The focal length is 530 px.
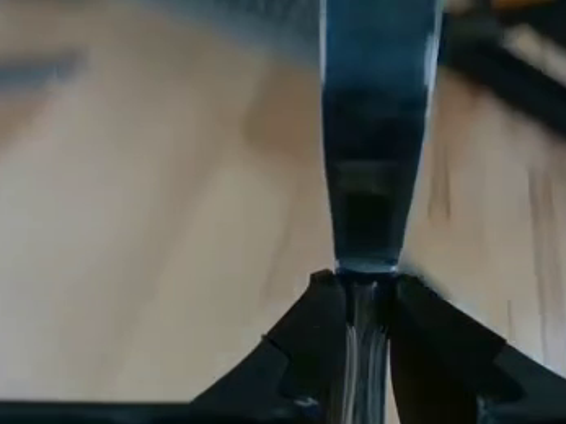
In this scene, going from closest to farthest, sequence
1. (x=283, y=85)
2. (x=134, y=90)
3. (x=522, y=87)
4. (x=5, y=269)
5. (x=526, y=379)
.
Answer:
1. (x=526, y=379)
2. (x=5, y=269)
3. (x=134, y=90)
4. (x=283, y=85)
5. (x=522, y=87)

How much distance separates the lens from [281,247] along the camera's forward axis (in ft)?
0.94

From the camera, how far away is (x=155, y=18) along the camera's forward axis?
344 mm

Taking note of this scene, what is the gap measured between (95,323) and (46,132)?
4.04 inches

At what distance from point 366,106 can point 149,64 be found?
264 millimetres

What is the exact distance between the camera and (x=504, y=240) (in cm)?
37.2

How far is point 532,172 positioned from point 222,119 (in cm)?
27.5

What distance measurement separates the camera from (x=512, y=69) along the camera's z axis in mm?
493

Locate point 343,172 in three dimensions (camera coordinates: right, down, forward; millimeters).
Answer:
(10, -7, 89)

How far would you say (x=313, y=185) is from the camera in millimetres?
323

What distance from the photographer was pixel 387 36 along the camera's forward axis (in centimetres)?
8.0

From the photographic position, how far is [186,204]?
0.28m

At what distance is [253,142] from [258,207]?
48mm

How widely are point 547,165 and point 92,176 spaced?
0.38 m

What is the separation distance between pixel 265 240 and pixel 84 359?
4.27 inches

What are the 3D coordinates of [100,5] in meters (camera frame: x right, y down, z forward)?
(-0.113, -0.128, 0.329)

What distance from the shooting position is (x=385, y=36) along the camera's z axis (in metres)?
0.08

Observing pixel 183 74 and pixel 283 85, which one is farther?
pixel 283 85

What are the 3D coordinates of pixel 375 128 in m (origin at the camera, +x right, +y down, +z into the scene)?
(0.015, -0.014, 0.085)

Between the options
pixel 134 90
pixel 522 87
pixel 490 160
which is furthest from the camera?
pixel 522 87

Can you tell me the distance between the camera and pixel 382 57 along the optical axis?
0.267 feet

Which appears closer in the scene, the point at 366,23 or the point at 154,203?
the point at 366,23

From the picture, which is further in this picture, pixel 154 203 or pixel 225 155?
pixel 225 155
